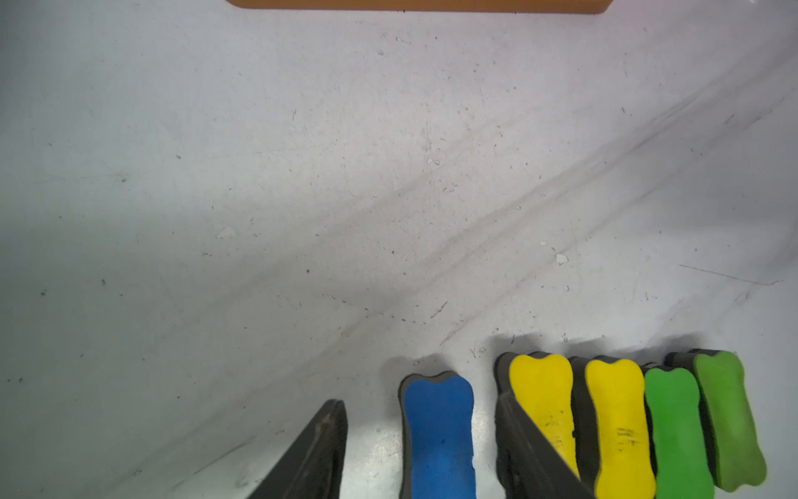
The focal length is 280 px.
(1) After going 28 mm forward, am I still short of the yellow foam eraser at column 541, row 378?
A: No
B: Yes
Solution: B
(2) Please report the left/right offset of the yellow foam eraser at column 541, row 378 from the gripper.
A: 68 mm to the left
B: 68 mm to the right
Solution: B
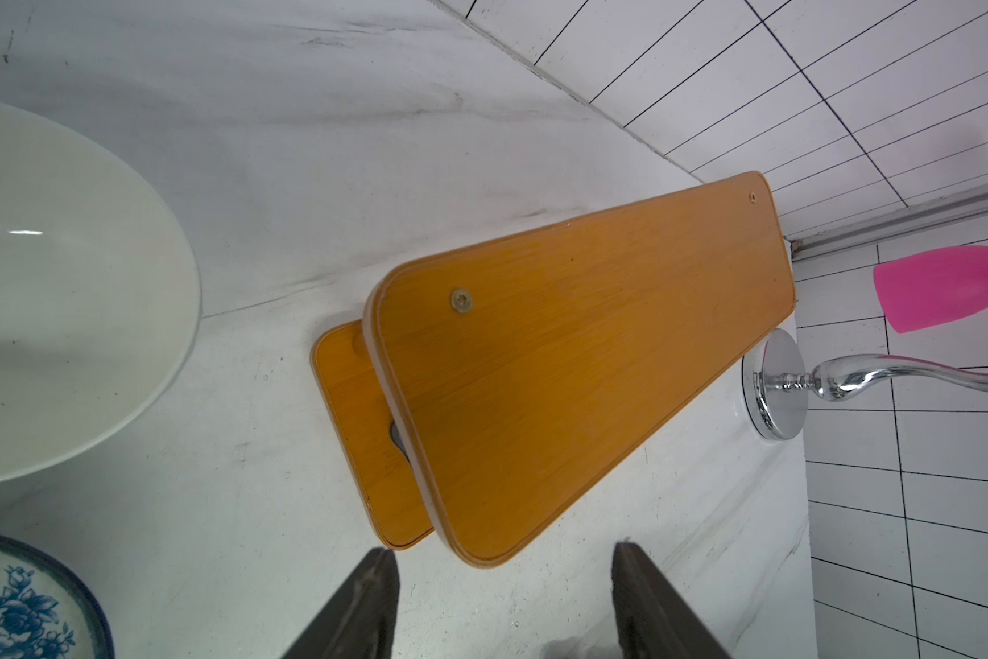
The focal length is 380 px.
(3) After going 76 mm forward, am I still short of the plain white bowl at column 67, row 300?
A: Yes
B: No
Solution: A
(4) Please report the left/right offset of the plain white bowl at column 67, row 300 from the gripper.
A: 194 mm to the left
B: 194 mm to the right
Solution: A
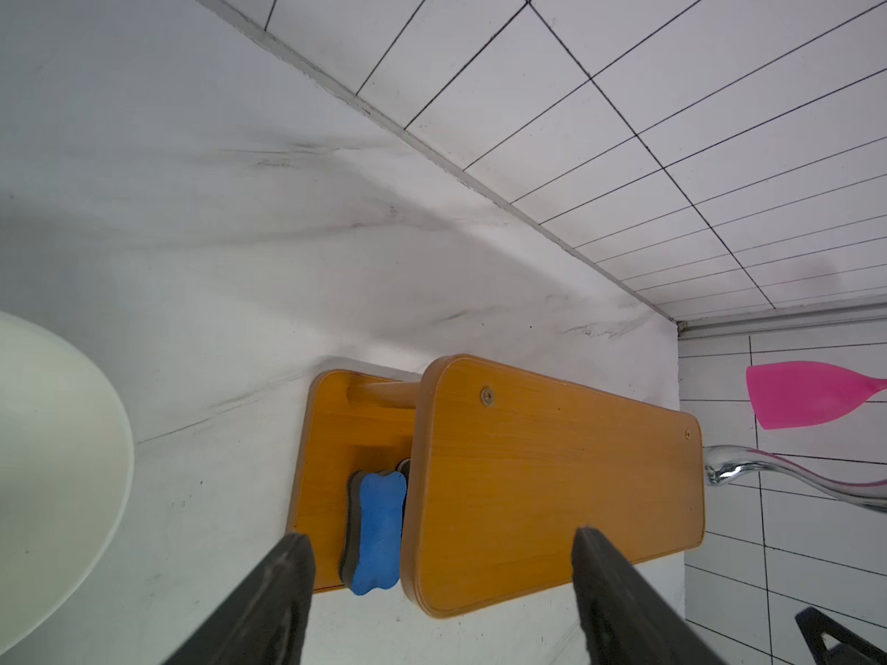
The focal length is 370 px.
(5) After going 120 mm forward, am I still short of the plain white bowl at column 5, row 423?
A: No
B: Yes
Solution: A
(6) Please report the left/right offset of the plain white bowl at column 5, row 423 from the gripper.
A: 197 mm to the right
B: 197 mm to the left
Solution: B
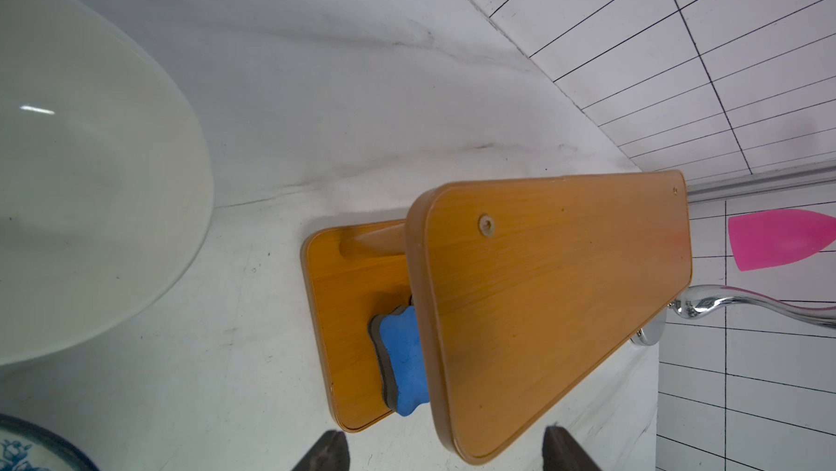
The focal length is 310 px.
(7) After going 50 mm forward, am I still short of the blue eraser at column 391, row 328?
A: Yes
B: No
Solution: A
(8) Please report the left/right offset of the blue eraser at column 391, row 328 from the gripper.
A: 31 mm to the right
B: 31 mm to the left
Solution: B
